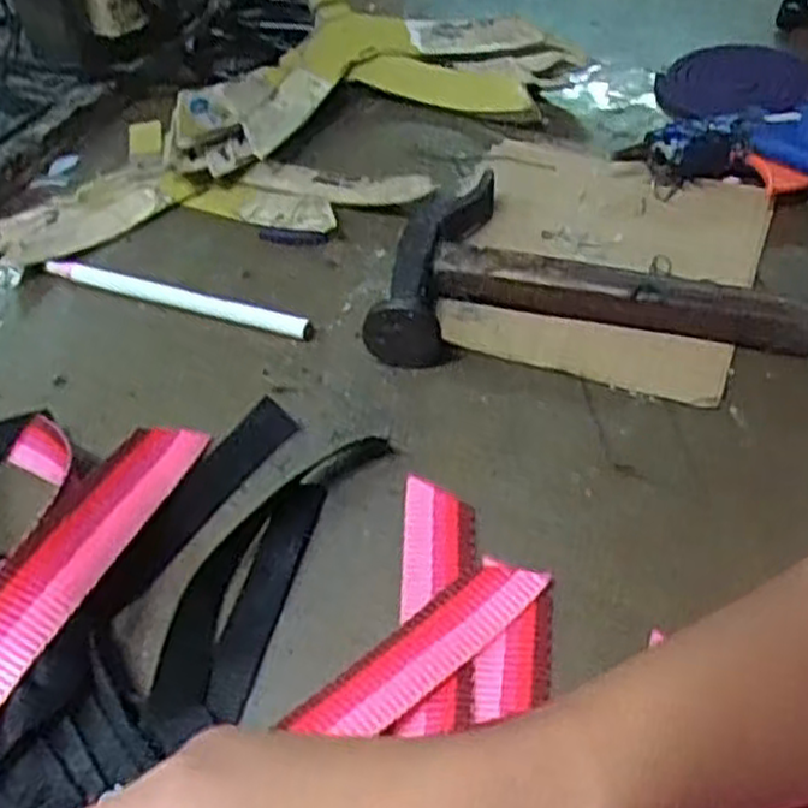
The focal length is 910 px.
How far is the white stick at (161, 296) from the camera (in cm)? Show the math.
Edges: (45, 265), (312, 331)
Physical span ≈ 12.7 cm
Apparent span = √((312 - 45)² + (331 - 265)²) = 275 px
Depth = focal length × physical span / apparent span = 910 × 12.7 / 275 = 42.0 cm
